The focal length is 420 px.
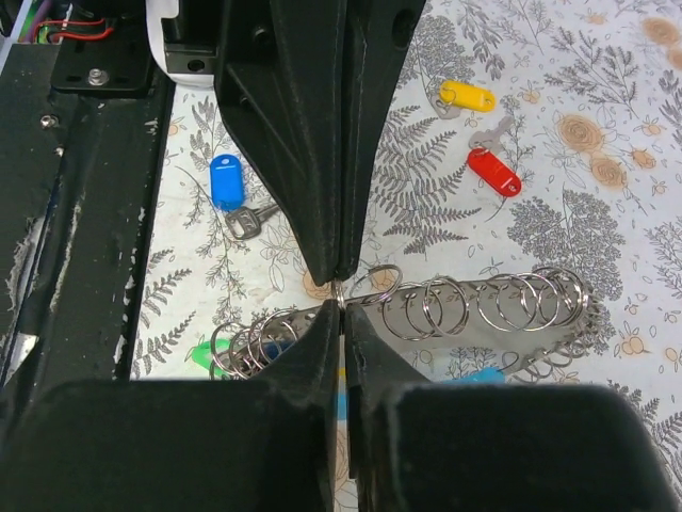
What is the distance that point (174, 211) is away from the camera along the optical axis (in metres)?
0.285

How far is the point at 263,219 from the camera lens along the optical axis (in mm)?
287

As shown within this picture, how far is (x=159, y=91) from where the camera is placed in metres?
0.324

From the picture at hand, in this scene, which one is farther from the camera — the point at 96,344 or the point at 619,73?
the point at 619,73

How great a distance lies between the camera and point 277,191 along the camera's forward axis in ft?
0.479

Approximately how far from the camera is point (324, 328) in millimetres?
115

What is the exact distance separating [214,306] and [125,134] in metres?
0.152

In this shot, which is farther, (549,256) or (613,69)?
(613,69)

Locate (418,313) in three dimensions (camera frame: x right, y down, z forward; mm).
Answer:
(47, 33, 266)

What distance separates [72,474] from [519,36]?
0.462 metres

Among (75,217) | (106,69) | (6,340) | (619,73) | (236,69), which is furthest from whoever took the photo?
(619,73)

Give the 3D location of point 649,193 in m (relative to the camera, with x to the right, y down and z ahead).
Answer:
(0.242, -0.053, 0.327)

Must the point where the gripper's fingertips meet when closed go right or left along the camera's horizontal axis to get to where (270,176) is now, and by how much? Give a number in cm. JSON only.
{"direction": "left", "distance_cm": 2.6}

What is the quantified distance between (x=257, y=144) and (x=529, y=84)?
0.309 meters

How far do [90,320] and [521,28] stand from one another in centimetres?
43.7

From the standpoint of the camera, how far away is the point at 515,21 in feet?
1.300

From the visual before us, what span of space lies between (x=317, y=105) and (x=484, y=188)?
0.762 ft

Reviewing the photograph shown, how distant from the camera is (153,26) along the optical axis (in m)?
0.327

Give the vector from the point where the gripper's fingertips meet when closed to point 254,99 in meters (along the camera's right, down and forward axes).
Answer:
(-0.028, -0.070, -0.016)

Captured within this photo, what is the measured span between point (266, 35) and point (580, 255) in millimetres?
268

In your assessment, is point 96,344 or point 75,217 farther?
point 75,217

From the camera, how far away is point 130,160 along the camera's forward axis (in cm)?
29.7

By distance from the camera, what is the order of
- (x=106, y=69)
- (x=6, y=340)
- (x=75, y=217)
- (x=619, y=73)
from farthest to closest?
1. (x=619, y=73)
2. (x=106, y=69)
3. (x=75, y=217)
4. (x=6, y=340)

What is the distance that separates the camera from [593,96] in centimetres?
36.5

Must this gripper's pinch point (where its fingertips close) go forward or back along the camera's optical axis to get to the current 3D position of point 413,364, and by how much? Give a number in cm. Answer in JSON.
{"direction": "forward", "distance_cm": 10.8}

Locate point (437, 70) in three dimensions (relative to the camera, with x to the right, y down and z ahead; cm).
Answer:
(8.1, -16.5, 36.1)

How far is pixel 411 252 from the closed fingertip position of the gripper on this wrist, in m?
0.149
